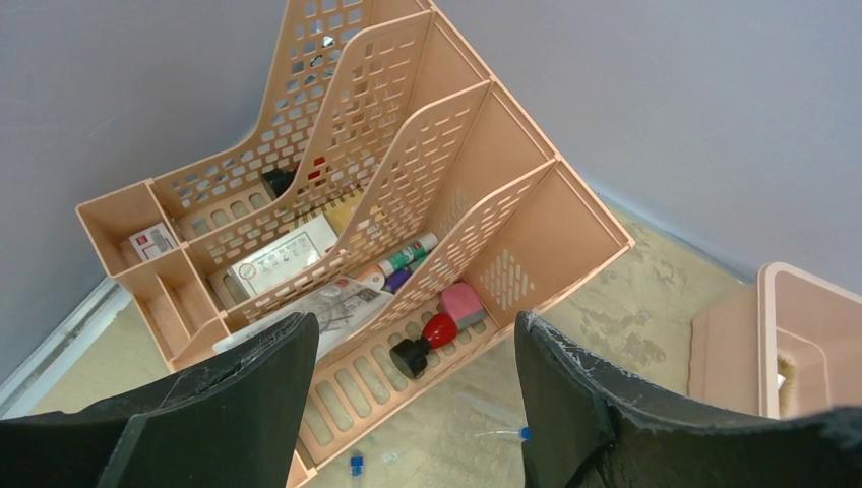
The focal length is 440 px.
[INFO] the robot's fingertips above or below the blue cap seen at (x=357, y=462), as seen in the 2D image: Above
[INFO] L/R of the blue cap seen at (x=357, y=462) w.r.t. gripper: Left
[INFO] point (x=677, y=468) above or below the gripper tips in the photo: Below
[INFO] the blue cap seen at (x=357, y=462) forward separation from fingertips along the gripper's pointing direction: 6 centimetres
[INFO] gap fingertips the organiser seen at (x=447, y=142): 26 centimetres
